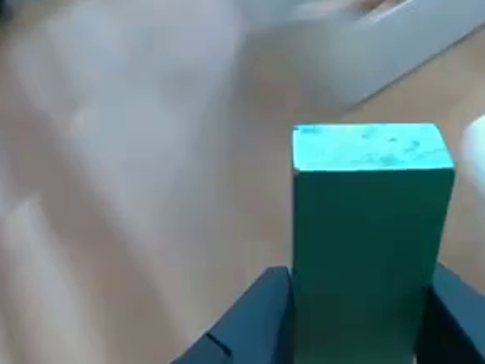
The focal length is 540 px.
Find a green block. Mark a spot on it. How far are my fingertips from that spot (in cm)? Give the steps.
Where the fingertips would meet: at (349, 288), depth ≈ 10.9 cm
Green block: at (374, 169), depth ≈ 8.0 cm
Ahead = object depth − fingertip depth = 8.0 − 10.9 = -2.9 cm
Right of the fingertips ≈ 0.1 cm
Down from the fingertips ≈ -2.2 cm
Total distance = √(ahead² + right² + down²) = √((-2.9)² + 0.1² + (-2.2)²) = 3.6 cm
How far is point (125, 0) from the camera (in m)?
0.431
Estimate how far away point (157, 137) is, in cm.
34.3
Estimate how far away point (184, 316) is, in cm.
27.2
